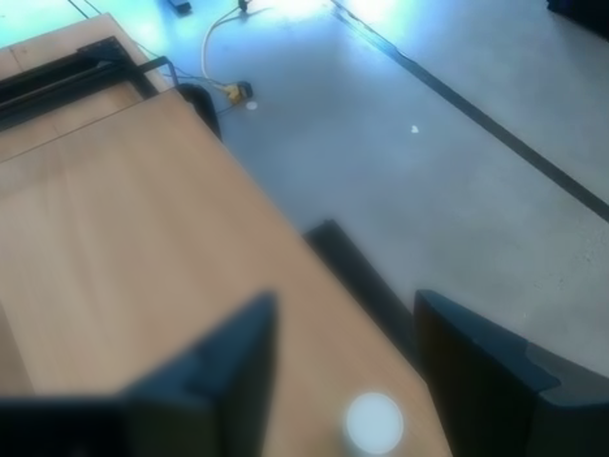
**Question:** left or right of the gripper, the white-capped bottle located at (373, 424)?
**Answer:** right

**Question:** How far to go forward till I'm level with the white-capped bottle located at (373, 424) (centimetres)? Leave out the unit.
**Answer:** 5.2

